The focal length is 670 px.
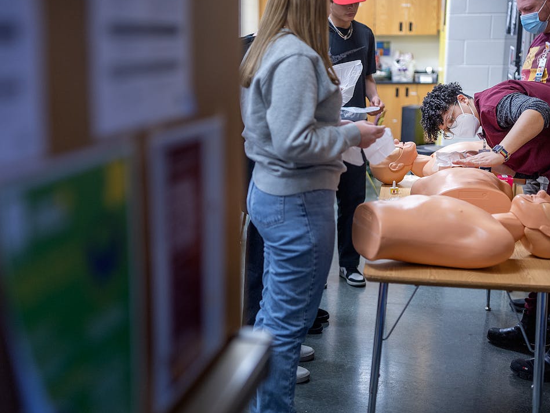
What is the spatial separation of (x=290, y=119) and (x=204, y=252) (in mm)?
981

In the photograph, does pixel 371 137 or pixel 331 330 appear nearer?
pixel 371 137

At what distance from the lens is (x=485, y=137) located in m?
2.68

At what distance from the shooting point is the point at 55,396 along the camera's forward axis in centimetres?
46

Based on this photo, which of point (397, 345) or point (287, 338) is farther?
point (397, 345)

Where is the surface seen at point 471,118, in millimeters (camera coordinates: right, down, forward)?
(776, -347, 2691)

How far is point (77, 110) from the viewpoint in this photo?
18.8 inches

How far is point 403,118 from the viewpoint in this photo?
7.58 meters

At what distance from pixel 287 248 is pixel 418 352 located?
1355 mm

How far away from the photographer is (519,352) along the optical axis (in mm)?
2915

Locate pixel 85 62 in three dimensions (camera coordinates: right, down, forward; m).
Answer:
(-0.14, -0.10, 0.48)

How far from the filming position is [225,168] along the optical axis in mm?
758

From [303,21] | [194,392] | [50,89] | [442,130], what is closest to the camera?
[50,89]

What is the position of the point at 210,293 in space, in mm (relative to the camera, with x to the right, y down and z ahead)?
(-73, 97, 742)

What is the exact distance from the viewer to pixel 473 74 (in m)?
6.04

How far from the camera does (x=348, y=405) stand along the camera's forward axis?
2443mm

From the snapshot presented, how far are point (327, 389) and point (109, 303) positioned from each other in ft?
7.05

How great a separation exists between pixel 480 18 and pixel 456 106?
143 inches

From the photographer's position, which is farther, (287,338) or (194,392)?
(287,338)

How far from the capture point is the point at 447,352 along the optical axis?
9.58 feet

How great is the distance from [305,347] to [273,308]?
101 cm

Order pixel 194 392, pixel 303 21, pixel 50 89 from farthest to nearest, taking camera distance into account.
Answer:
1. pixel 303 21
2. pixel 194 392
3. pixel 50 89

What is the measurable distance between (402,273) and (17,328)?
1.51 meters
